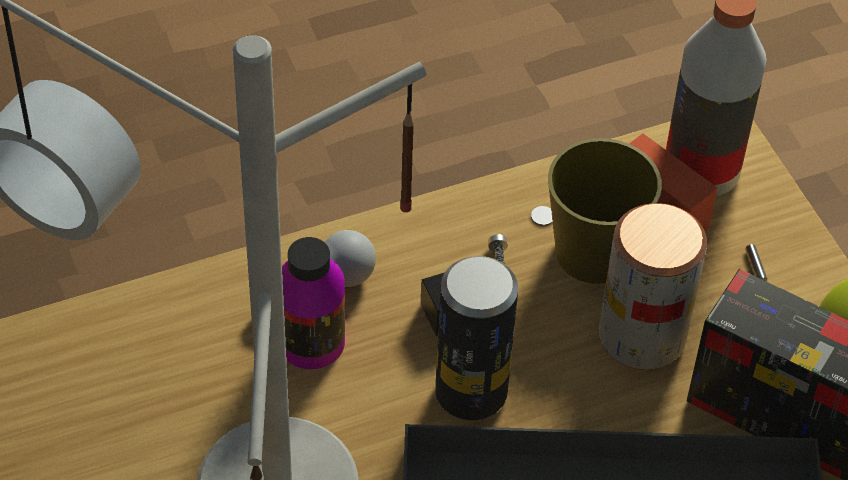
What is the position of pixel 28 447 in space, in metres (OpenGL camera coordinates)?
(-0.283, -0.148, -1.429)

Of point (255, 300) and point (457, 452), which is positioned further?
point (457, 452)

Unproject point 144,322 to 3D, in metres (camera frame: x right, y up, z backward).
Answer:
(-0.210, -0.062, -1.501)

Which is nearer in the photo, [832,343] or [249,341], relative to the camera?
[832,343]

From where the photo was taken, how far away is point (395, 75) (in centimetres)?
114.4

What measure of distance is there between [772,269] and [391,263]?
0.295 metres

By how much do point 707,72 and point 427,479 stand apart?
1.209ft

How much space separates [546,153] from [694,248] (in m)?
1.192

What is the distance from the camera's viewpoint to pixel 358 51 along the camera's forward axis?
269.4cm

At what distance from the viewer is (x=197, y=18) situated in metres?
2.725

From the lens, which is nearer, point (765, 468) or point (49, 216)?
point (49, 216)

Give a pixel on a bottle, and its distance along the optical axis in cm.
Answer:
(718, 94), 149.8 cm

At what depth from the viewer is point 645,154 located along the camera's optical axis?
1503 millimetres

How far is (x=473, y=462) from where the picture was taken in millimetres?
1427

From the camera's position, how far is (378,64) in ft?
8.791

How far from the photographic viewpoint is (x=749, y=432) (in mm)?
1451

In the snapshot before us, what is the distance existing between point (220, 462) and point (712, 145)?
1.485 ft

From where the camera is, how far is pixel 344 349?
4.888 ft
